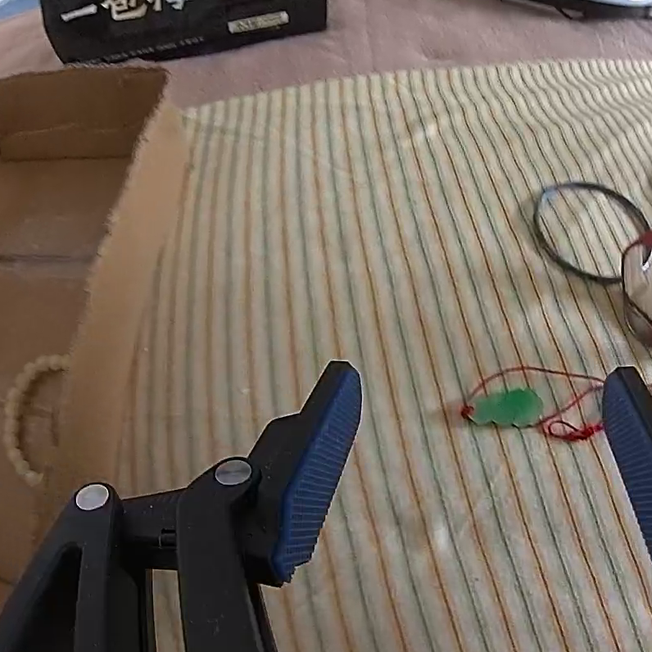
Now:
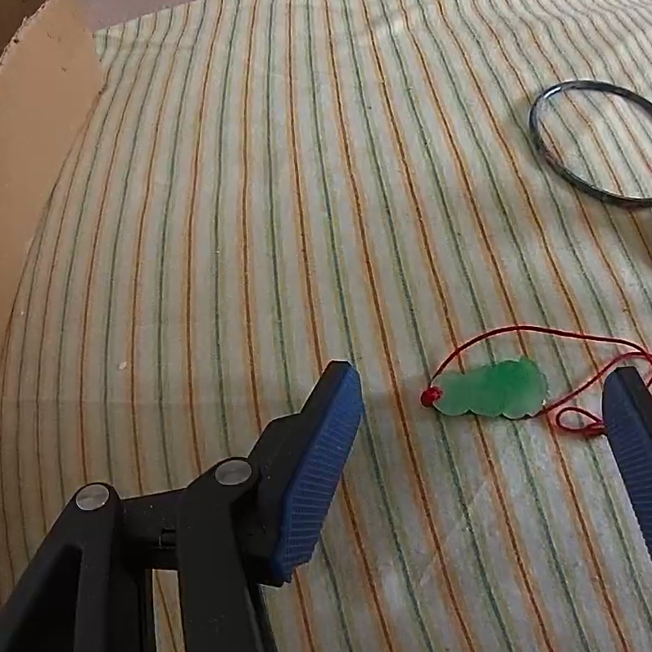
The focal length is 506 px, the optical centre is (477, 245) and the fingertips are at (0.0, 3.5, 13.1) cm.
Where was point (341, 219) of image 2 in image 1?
[400, 290]
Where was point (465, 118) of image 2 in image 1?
[485, 212]
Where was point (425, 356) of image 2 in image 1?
[462, 386]
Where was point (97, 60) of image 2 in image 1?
[183, 140]
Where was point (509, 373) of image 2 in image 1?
[518, 397]
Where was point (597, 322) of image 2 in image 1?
[577, 364]
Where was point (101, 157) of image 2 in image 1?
[201, 228]
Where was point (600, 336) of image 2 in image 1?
[579, 374]
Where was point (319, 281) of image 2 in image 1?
[388, 335]
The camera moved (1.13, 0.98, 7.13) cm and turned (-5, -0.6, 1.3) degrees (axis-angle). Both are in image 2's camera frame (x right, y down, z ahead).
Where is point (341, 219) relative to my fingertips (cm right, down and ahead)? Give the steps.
Same point in image 1: (400, 290)
Lens distortion: small
With the camera's turn undone = (400, 290) rotated by (5, 0.6, -1.3) degrees = (406, 247)
Shift in x = 406 − 341 = 65 px
Pixels from centre = 406 − 477 = -71 px
Depth = (focal length × move right − pixels from centre × move ahead) ÷ shift = (506 × 1.13 − (-71) × 7.13) ÷ 65 = (571.78 − (-506.23)) ÷ 65 = 1078.01 ÷ 65 = 16.6 cm
Right of the camera = (x − centre x) × depth ÷ focal length = (341 − 477) × 16.6 ÷ 506 = -4.5 cm
Down from the camera = (y − centre y) × depth ÷ focal length = (219 − 245) × 16.6 ÷ 506 = -0.9 cm
Offset = (right, down, depth) − fingertips = (-4.5, -0.9, 16.6) − (0.0, 3.5, 13.1) = (-4.5, -4.4, 3.5) cm
Would the fingertips close on that exact spot? no
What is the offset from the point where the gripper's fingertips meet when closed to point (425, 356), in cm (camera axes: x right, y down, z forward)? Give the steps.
Same point in image 1: (462, 386)
Lens distortion: small
With the camera's turn undone = (462, 386) rotated by (5, 0.6, -1.3) degrees = (470, 340)
Shift in x = 470 − 425 = 45 px
Pixels from centre = 470 − 477 = -7 px
Depth = (focal length × move right − pixels from centre × move ahead) ÷ shift = (506 × 1.13 − (-7) × 7.13) ÷ 45 = (571.78 − (-49.91)) ÷ 45 = 621.69 ÷ 45 = 13.8 cm
Right of the camera = (x − centre x) × depth ÷ focal length = (425 − 477) × 13.8 ÷ 506 = -1.4 cm
Down from the camera = (y − centre y) × depth ÷ focal length = (356 − 245) × 13.8 ÷ 506 = 3.0 cm
Offset = (right, down, depth) − fingertips = (-1.4, 3.0, 13.8) − (0.0, 3.5, 13.1) = (-1.4, -0.5, 0.7) cm
Would the fingertips close on that exact spot? maybe
